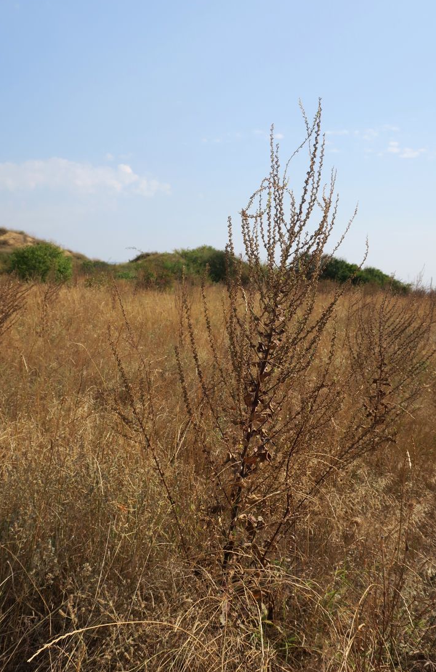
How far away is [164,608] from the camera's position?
194 centimetres

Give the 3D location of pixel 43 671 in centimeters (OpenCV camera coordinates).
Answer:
(-64, 122, 193)

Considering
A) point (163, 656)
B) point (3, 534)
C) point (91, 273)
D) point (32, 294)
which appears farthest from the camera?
point (91, 273)

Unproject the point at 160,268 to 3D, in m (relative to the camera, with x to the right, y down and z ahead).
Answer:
(-1.91, -2.25, 16.84)

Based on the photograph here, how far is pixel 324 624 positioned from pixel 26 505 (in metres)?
1.41

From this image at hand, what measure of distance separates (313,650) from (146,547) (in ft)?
2.56

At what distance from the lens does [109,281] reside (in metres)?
10.4

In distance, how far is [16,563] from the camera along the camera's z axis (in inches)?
86.4

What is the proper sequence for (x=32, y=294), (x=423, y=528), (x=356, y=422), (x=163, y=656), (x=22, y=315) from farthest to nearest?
(x=32, y=294) > (x=22, y=315) > (x=356, y=422) > (x=423, y=528) > (x=163, y=656)

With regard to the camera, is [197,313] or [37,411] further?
[197,313]

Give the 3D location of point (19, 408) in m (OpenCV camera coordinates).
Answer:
(-1.50, 0.54, 3.88)

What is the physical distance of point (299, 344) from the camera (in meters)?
2.36

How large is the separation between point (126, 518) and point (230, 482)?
0.53 m

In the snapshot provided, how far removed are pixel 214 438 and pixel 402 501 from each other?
123 centimetres

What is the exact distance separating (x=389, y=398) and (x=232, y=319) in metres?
2.92

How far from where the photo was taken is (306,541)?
269cm

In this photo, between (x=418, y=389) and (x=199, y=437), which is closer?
(x=199, y=437)

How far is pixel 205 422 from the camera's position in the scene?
3102 millimetres

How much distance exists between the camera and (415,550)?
302 centimetres

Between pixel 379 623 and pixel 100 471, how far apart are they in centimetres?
142

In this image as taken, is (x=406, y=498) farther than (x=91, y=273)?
No

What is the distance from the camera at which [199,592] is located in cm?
210

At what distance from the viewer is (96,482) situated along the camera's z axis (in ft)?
8.74
